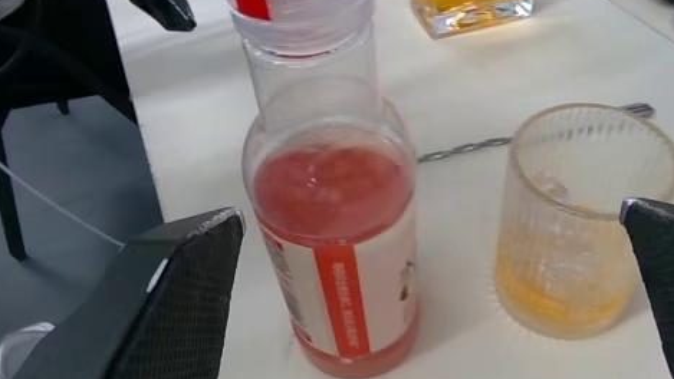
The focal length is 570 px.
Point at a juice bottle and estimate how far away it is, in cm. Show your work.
Location: (328, 151)
Opposite edges: (243, 166), (403, 130)
Span in the image = sqrt((403 - 243)^2 + (166 - 130)^2) = 164 px
Actual span: about 5.5 cm
Depth = focal length * actual span / span in the image = 570 * 5.5 / 164 = 19.1 cm
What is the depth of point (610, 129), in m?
0.252
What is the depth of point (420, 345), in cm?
27.6
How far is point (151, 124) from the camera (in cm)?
39.4
